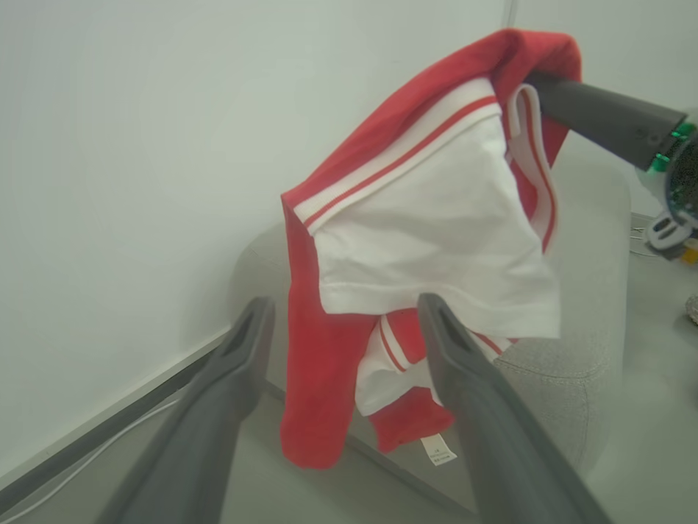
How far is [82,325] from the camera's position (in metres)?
0.54

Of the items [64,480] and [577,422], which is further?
[64,480]

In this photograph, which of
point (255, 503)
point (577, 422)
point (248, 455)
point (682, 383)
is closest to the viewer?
point (577, 422)

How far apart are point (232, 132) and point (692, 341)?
47.32 inches

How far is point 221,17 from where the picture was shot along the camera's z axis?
1.819 feet

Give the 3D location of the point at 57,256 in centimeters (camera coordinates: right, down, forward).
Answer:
(-39.8, -0.8, 48.2)

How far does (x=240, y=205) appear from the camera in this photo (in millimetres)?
723

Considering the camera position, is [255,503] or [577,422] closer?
[577,422]

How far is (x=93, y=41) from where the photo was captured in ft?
1.43

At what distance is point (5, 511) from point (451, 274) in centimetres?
75.8

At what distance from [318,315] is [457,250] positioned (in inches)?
3.33

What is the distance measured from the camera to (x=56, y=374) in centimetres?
53.1

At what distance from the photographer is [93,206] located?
500 mm

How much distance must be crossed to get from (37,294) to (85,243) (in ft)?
0.30

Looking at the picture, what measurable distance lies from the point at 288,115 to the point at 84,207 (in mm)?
412

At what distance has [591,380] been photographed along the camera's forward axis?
1.177ft

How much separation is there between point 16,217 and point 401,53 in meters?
0.95

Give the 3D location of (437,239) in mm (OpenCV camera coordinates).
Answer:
(42, -11, 168)

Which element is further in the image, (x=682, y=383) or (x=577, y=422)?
(x=682, y=383)

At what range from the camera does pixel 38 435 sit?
534mm

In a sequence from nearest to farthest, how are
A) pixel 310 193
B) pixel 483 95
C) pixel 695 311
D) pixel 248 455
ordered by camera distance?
pixel 483 95 → pixel 310 193 → pixel 248 455 → pixel 695 311

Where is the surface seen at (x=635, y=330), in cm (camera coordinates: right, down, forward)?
(75.1, 18.0, 90.1)

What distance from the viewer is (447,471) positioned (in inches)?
16.25
